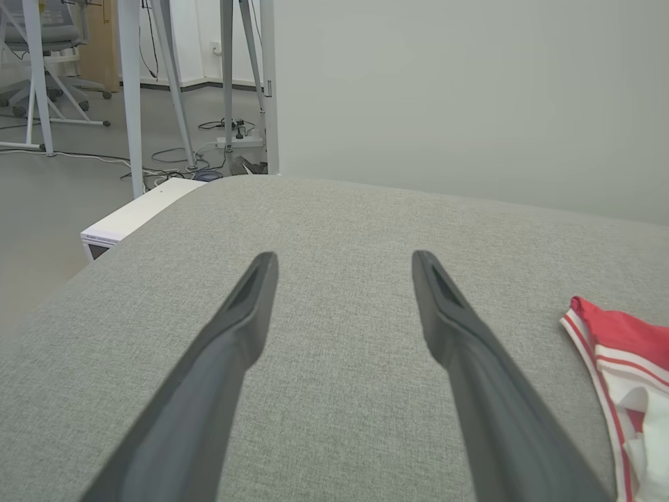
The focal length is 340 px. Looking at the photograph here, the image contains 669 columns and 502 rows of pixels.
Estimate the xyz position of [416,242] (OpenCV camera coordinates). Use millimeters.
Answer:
(90, -9, 371)

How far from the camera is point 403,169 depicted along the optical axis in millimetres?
749

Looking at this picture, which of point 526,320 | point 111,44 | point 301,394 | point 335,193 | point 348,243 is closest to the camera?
point 301,394

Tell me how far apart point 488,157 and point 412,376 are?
0.585 m

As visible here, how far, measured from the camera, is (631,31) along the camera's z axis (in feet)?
1.687

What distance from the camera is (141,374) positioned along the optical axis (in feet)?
0.777

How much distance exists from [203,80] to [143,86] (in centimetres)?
56.6

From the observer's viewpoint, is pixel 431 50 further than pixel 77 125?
No

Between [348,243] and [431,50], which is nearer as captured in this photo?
[348,243]

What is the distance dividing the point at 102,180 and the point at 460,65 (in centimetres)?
142.6

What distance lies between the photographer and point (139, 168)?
1114 millimetres

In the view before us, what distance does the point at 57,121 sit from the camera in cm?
198.5

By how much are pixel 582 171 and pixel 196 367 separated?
79.6 centimetres

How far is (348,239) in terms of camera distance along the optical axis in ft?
1.231

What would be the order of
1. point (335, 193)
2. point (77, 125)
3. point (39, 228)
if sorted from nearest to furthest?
1. point (335, 193)
2. point (39, 228)
3. point (77, 125)

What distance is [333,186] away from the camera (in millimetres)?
511

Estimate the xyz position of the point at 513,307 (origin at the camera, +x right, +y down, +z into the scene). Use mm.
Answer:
(154, 49, 295)

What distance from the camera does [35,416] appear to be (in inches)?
8.29

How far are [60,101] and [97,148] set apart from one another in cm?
101.9

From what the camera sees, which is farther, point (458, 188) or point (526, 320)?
point (458, 188)

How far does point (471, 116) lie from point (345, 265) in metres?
0.492

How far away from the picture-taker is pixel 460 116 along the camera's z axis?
0.658 meters

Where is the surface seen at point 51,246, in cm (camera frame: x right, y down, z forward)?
(-84.7, -1.3, 99.5)
